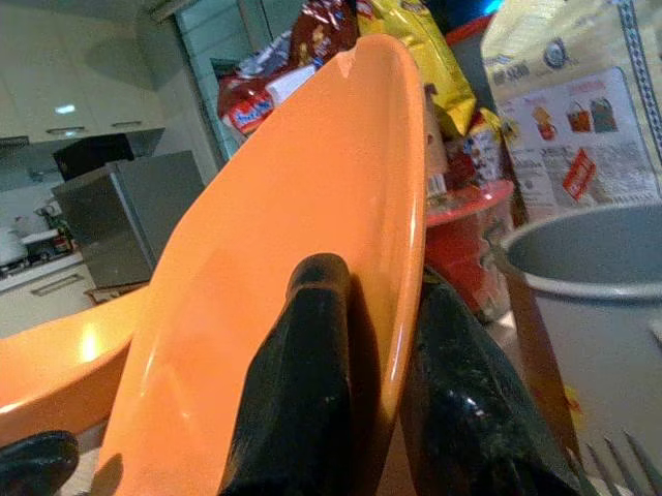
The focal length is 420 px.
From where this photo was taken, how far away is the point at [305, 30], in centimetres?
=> 39.2 cm
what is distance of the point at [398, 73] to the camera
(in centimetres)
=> 10.0 cm
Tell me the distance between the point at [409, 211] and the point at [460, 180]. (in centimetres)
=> 31.4 cm
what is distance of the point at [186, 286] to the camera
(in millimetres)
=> 246 mm
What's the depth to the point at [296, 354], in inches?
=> 2.4 in
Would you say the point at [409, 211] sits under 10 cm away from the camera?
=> yep
